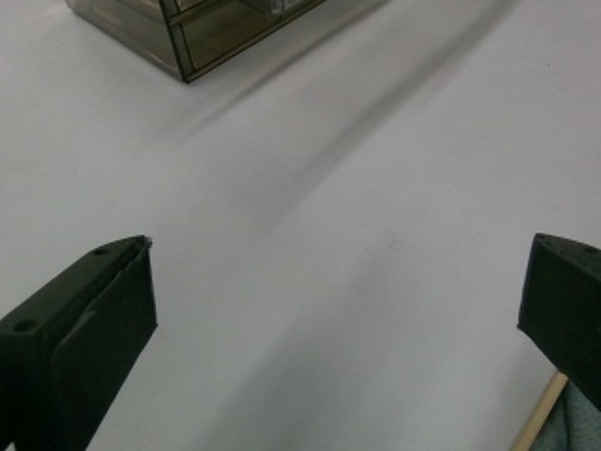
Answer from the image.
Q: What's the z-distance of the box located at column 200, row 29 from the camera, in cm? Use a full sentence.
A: The box located at column 200, row 29 has a depth from the camera of 22.2 centimeters.
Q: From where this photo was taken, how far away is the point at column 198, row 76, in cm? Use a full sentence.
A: The point at column 198, row 76 is at a depth of 23.8 centimeters.
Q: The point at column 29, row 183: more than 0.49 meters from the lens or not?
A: no
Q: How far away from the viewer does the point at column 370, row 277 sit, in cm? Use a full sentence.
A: Along the camera's viewing axis, the point at column 370, row 277 is 16.7 centimeters out.
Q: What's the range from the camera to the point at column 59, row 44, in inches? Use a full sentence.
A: The point at column 59, row 44 is at a depth of 10.3 inches.
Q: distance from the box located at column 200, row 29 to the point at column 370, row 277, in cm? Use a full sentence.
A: The segment joining the box located at column 200, row 29 and the point at column 370, row 277 has a length of 16.3 centimeters.
